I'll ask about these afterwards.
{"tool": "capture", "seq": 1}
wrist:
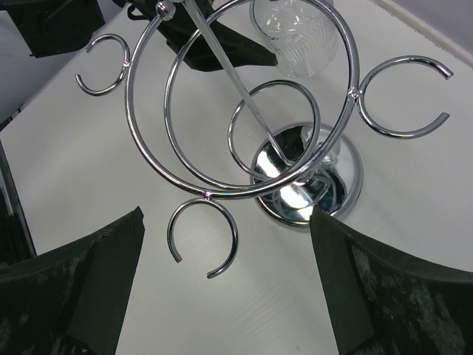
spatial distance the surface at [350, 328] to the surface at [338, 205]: 266 millimetres
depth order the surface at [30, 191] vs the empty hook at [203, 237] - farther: The surface at [30, 191]
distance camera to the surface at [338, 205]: 349 millimetres
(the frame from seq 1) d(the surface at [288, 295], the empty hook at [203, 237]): 142 millimetres
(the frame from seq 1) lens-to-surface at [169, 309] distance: 413 millimetres
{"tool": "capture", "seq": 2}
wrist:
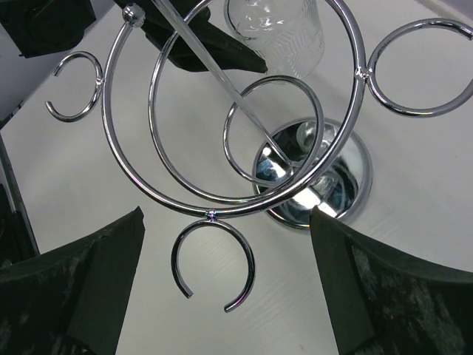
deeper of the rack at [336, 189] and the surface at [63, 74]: The surface at [63, 74]
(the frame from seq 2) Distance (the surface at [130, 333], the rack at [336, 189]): 352 millimetres
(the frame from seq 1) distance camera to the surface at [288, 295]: 362 millimetres
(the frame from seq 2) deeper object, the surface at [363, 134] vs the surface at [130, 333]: The surface at [130, 333]
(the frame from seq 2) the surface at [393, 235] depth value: 317 millimetres
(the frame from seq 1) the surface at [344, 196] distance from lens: 349 millimetres
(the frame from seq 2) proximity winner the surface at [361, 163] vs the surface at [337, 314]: The surface at [337, 314]
